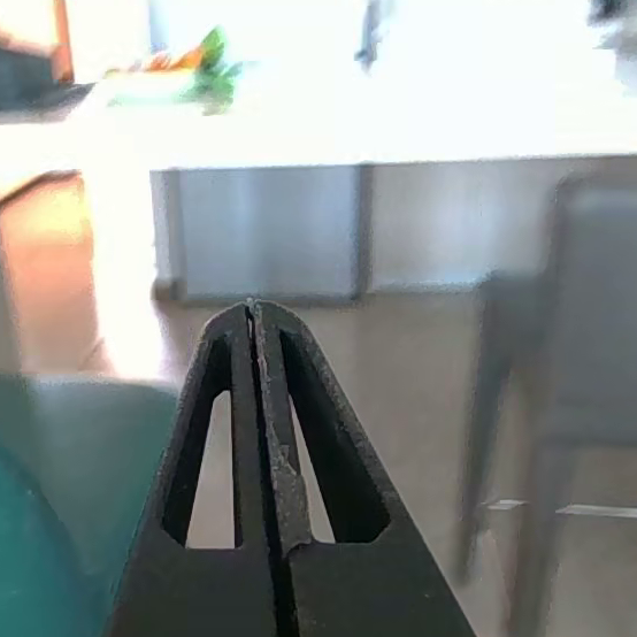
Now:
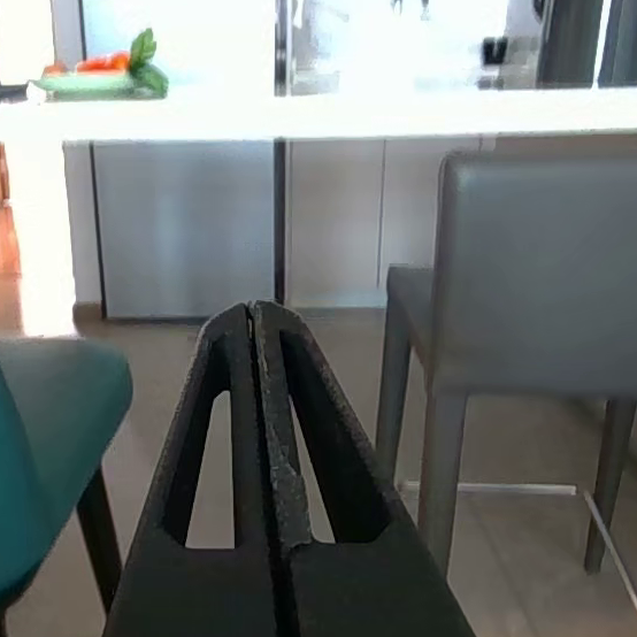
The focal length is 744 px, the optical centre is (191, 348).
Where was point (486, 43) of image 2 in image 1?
out of view
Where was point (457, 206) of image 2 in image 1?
[568, 239]
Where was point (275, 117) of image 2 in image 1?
[358, 137]
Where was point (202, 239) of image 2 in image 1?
[281, 218]
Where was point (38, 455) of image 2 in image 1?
[90, 547]
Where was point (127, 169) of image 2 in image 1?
hidden
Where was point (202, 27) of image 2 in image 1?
out of view
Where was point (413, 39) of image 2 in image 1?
out of view
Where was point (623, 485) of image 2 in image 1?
out of view
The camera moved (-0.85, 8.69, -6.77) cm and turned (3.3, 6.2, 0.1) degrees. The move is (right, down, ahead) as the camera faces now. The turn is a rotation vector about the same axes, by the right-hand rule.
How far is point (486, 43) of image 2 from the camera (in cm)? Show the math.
In image 1: out of view, so can't triangulate
Depth by eye ≈ 276.5 cm
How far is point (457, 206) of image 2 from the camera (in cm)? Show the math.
In image 1: (568, 239)
Lens distortion: small
With the camera's turn undone = (568, 239) rotated by (-3.3, -6.2, -0.1) degrees = (470, 286)
Parallax in y = 286 - 206 = 80 px
Pixels from centre = 286 - 348 = -62 px
Depth = (focal length * move down - pixels from centre * move ahead) / parallax = (744 * 8.69 - (-62) * (-6.77)) / 80 = (6465.36 - 419.74) / 80 = 6045.62 / 80 = 75.6 cm
